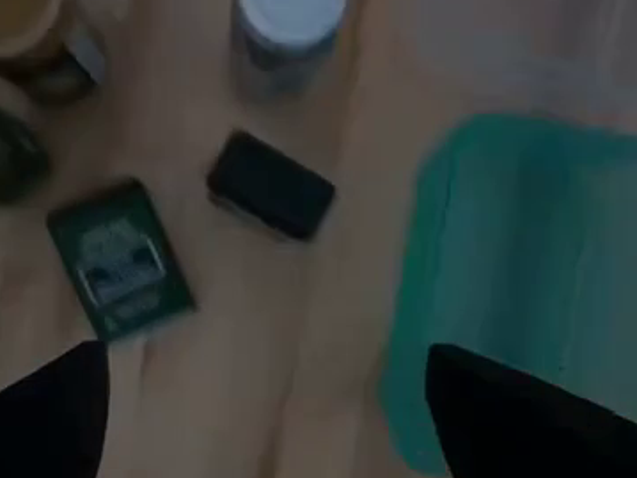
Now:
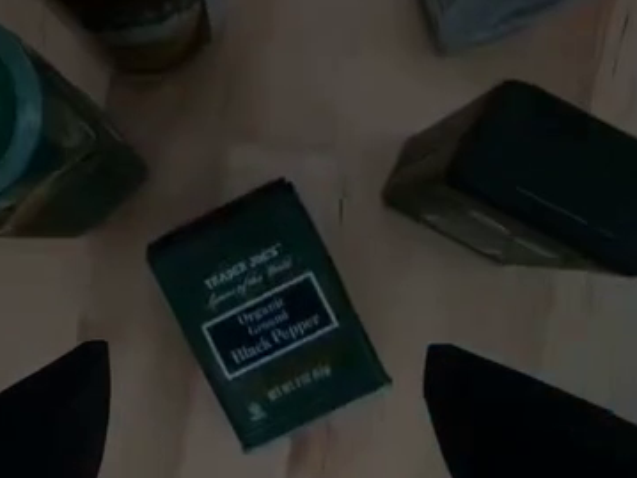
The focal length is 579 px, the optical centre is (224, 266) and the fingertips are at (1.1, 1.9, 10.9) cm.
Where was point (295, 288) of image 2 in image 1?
[139, 250]
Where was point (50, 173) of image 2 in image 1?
out of view
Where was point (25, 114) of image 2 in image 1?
out of view
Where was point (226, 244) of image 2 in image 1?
[96, 220]
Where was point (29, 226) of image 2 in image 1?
out of view
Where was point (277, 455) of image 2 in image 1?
[134, 356]
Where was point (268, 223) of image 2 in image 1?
[124, 207]
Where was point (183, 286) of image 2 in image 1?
[69, 244]
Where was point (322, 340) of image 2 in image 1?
[153, 283]
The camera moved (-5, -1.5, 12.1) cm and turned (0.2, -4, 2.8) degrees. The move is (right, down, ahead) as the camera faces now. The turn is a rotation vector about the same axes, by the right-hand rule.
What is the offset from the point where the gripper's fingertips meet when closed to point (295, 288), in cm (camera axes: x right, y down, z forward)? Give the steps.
Match in image 1: (139, 250)
Lens distortion: small
Without the rotation = (139, 250) rotated by (-0.2, 4, -2.8) degrees = (179, 255)
Parallax in x = 179 - 295 = -116 px
Pixels from centre = 179 - 224 = -45 px
Depth = (focal length · move right - pixels from centre · move ahead) / parallax = (579 · (-5) - (-45) · 12.1) / (-116) = (-2895 - (-544.5)) / (-116) = -2350.5 / (-116) = 20.3 cm
Right of the camera = (x - centre x) · depth / focal length = (295 - 224) · 20.3 / 579 = 2.5 cm
Down from the camera = (y - centre y) · depth / focal length = (288 - 266) · 20.3 / 579 = 0.8 cm
Offset = (right, down, depth) - fingertips = (2.5, 0.8, 20.3) - (1.1, 1.9, 10.9) = (1.4, -1.1, 9.4) cm
Between the fingers? no
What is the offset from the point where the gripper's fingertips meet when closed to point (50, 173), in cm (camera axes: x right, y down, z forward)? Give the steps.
Match in image 1: out of view, so can't triangulate
Depth by eye ≈ 14.5 cm
Right of the camera = (x - centre x) · depth / focal length = (50 - 224) · 14.5 / 579 = -4.4 cm
Down from the camera = (y - centre y) · depth / focal length = (173 - 266) · 14.5 / 579 = -2.3 cm
Offset = (right, down, depth) - fingertips = (-4.4, -2.3, 14.5) - (1.1, 1.9, 10.9) = (-5.5, -4.2, 3.6) cm
Between the fingers? no
